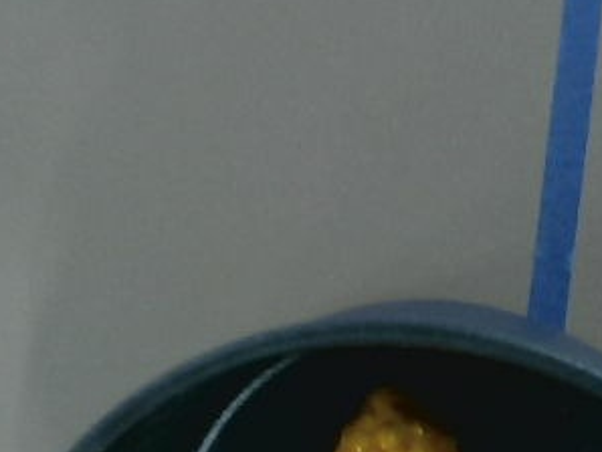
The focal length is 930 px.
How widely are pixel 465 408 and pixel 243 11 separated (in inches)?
4.91

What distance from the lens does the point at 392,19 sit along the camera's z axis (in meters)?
0.252

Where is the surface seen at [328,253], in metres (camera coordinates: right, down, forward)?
(0.008, 0.007, 0.260)

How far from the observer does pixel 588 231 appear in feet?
0.802

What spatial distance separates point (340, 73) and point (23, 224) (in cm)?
10.5

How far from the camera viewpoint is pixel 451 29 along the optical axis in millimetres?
249

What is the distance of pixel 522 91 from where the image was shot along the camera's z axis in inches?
9.68

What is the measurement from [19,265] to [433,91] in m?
0.133

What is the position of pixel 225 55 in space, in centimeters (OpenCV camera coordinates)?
(-2.2, -4.9, 26.3)

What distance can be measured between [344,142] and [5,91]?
0.105 m

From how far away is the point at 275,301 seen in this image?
0.264 m

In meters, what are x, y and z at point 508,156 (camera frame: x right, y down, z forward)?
(0.055, -0.019, 0.248)

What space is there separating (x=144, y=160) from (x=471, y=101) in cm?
9.5

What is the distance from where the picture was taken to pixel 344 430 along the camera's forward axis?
251mm

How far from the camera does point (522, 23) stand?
24.5 cm

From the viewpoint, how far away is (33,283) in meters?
0.280

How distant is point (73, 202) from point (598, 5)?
0.517ft

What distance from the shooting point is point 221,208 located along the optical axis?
0.872ft
